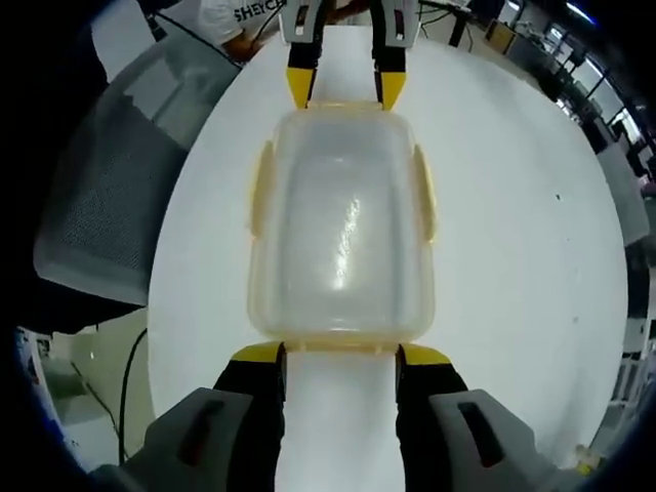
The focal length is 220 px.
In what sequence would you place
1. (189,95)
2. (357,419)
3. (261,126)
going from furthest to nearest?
(189,95) > (261,126) > (357,419)

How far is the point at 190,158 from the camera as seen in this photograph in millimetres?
231

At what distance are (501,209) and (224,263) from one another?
321 mm

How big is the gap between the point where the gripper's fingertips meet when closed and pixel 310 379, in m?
0.08

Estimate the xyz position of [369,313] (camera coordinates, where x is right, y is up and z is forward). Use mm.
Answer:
(27, -51, 168)

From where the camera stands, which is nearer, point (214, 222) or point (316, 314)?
point (316, 314)

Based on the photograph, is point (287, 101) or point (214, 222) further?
point (287, 101)

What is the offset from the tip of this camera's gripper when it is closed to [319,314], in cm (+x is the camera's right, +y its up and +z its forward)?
(-2.4, 0.4, 4.0)

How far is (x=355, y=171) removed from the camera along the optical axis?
200mm

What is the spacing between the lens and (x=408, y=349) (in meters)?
0.09

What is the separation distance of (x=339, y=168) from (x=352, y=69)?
23.6 centimetres

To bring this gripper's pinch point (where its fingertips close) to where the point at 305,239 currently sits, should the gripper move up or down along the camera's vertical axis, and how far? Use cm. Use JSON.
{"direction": "up", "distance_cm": 6.4}

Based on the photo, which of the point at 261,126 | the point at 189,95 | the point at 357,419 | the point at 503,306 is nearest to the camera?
the point at 357,419

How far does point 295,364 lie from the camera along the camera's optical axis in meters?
0.17

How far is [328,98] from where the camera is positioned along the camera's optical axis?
0.25 meters

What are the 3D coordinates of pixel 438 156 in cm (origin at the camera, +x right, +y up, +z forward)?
(12.3, 11.3, 22.4)

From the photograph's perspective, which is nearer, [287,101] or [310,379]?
[310,379]

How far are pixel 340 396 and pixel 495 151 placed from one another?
367 millimetres

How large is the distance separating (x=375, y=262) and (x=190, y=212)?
0.21 meters

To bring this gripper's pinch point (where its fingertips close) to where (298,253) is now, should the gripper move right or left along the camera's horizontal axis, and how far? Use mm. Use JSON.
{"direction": "left", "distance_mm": 42}

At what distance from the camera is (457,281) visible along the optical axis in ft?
0.62

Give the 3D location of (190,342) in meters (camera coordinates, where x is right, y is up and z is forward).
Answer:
(-0.152, -0.097, 0.174)

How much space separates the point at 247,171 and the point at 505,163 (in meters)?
0.35

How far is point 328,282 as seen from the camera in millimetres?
174

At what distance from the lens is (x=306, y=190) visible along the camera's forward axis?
195 mm

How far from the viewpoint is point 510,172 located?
0.731ft

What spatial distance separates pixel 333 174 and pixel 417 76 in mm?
285
